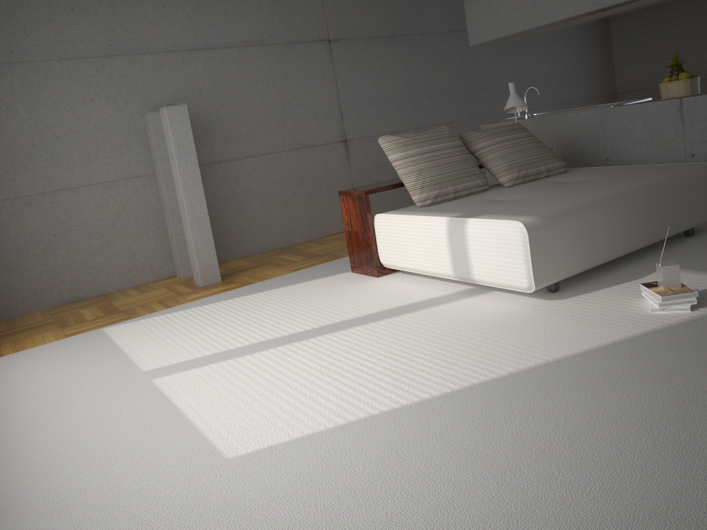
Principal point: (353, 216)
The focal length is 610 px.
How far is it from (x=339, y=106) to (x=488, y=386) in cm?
528

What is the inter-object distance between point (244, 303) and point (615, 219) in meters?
2.79

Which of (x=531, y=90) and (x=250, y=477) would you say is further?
(x=531, y=90)

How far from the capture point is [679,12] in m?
9.22

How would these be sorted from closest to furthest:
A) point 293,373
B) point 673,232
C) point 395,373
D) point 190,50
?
point 395,373 → point 293,373 → point 673,232 → point 190,50

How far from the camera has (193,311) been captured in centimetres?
483

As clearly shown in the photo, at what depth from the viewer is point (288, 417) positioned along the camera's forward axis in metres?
2.70

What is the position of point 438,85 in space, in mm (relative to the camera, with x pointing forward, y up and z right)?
(8281, 1778, 1148)

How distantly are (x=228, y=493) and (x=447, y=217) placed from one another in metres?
2.44

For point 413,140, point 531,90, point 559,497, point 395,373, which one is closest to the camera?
point 559,497

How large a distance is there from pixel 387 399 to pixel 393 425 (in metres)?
0.24

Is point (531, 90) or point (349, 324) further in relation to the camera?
point (531, 90)

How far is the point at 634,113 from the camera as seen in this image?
5785mm

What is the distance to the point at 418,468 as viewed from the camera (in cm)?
214

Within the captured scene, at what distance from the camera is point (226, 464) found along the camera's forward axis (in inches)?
94.1

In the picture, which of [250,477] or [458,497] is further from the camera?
[250,477]

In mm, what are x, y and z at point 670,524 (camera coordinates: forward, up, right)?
(1676, -846, 871)

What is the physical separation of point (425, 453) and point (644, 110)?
4.63 meters

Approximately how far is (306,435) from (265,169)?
4.76m

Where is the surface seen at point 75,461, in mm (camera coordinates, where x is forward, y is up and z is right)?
(2619, -1052, -1192)

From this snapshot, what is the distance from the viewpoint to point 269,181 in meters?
7.01

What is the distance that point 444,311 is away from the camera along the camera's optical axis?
3.81 meters

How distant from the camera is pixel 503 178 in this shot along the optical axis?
5134mm
